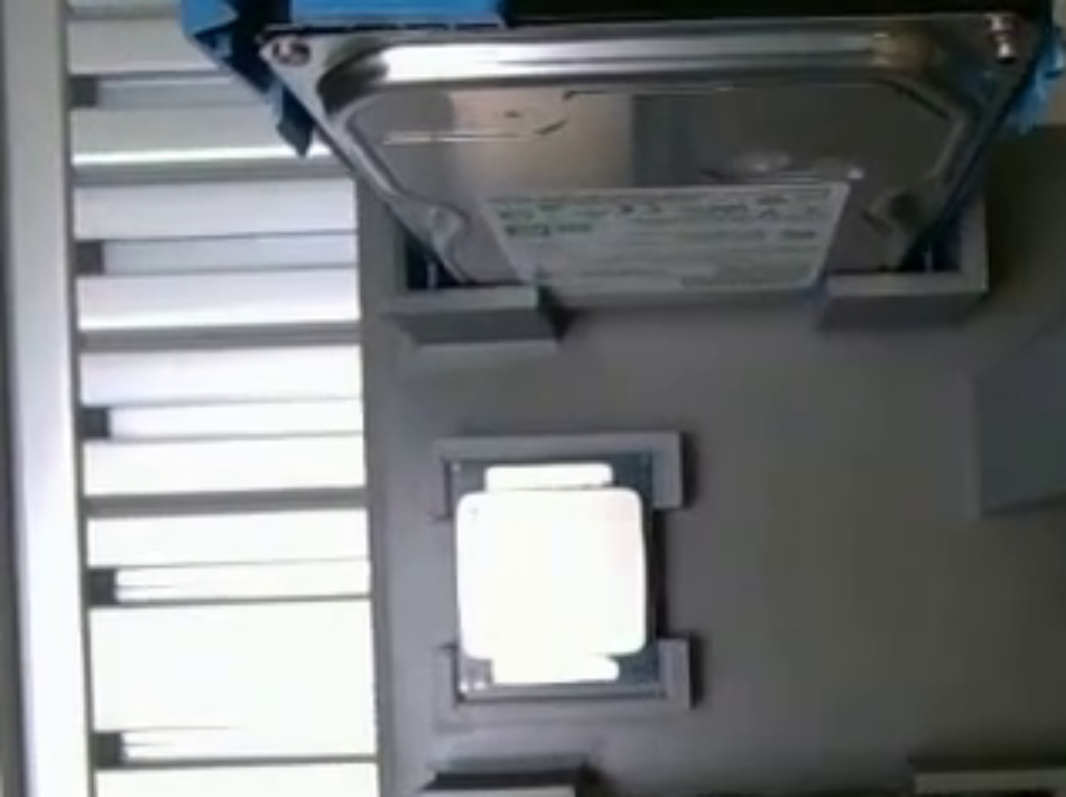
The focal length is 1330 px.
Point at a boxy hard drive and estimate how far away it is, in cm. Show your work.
Pixel: (633, 89)
Endpoints: (250, 82), (1047, 82)
Apparent size = 1047 - 250 = 797 px
True size ≈ 11.0 cm
Distance = focal length · true size / apparent size = 1330 · 11.0 / 797 = 18.4 cm
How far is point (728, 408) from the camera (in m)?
0.311
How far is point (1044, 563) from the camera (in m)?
0.311
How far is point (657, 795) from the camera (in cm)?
31.3
